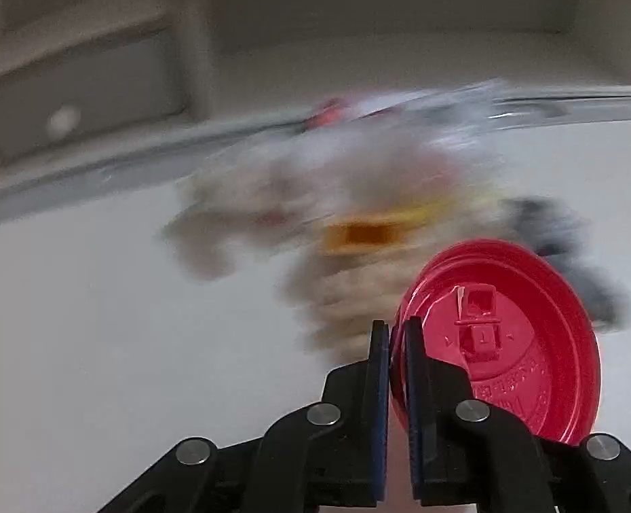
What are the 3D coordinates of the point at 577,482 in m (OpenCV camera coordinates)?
(0.044, 0.042, 0.056)

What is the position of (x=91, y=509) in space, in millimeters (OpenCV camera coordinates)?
(-117, 124, 157)

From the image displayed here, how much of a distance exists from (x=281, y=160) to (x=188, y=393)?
5.10 inches

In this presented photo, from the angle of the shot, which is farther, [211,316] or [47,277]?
[47,277]

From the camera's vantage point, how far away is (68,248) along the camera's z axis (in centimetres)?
26.1

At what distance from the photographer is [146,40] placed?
27.7 cm

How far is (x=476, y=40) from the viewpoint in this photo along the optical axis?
0.42m

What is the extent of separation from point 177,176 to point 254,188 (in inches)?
4.21

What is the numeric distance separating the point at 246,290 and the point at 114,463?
4.76 inches

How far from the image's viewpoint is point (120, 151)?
1.052ft

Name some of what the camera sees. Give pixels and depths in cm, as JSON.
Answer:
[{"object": "drawer", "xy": [70, 100], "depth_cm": 30.4}, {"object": "white table", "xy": [84, 365], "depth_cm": 20.6}, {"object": "red plastic cup lid", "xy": [508, 342], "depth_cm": 12.8}]

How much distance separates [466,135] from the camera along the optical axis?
0.22m

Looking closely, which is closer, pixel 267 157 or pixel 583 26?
pixel 267 157

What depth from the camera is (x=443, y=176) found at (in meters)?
0.23

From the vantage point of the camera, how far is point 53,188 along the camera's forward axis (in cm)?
30.6

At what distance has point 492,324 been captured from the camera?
0.13m

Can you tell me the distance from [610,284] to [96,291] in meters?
0.32
